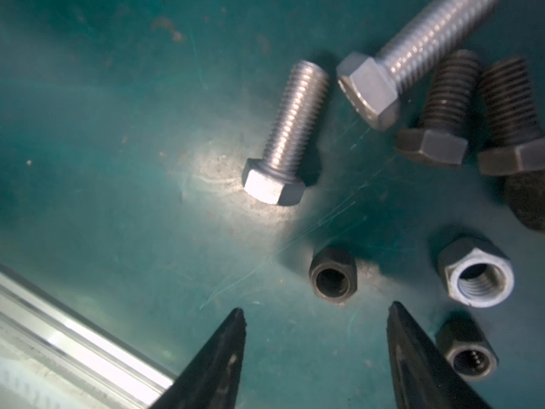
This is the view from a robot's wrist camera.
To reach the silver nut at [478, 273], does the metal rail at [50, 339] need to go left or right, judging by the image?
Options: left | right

right

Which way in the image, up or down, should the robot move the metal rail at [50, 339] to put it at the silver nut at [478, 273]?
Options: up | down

up

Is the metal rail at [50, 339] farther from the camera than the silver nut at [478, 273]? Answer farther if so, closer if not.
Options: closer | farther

farther

